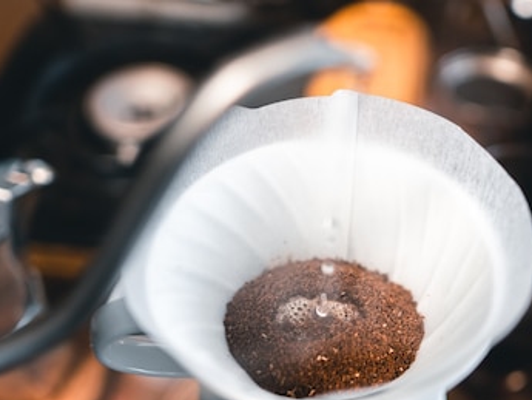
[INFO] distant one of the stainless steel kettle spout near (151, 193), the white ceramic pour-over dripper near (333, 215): the white ceramic pour-over dripper
